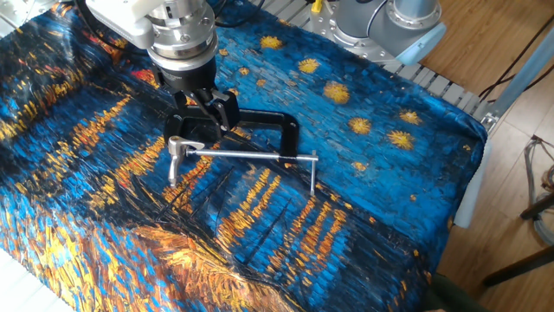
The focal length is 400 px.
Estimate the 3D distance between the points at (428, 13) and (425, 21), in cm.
2.0
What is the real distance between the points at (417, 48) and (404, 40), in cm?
3.2
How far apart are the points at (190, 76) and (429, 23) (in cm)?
55.5
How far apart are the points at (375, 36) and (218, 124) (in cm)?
50.9
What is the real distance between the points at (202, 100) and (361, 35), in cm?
56.4
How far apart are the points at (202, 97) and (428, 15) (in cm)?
51.6
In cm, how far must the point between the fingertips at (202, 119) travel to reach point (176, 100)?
5.0
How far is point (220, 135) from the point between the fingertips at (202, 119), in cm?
5.1
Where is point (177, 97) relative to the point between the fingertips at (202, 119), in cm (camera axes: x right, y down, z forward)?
-3.7, -3.3, -1.5
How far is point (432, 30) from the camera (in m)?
0.84
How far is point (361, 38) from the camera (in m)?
0.99
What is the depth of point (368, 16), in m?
0.91
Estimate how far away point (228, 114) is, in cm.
55.3
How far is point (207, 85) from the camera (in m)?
0.53
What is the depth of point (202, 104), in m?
0.56
